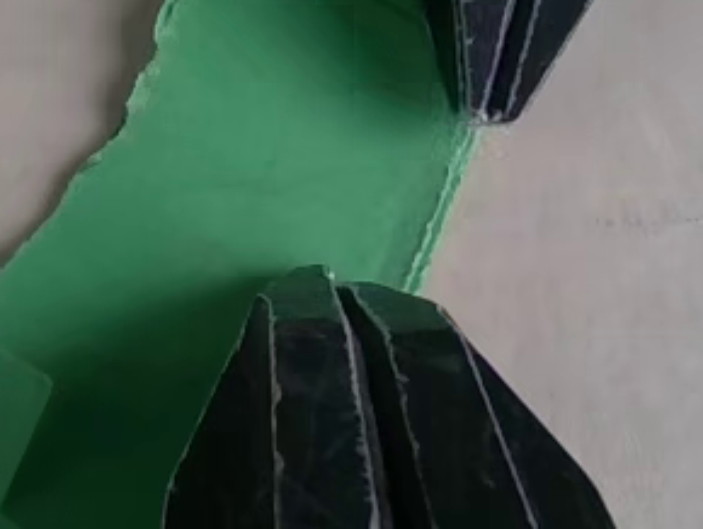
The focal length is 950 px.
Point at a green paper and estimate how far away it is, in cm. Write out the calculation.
Position in the image: (289, 137)
Edge pixels: (129, 113), (406, 287)
Apparent span = sqrt((406 - 129)^2 + (287 - 113)^2) = 327 px
Physical span: about 3.8 cm
Depth = focal length * physical span / apparent span = 950 * 3.8 / 327 = 11.0 cm
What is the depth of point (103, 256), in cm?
10.8
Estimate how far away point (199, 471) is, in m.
0.066
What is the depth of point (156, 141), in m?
0.112
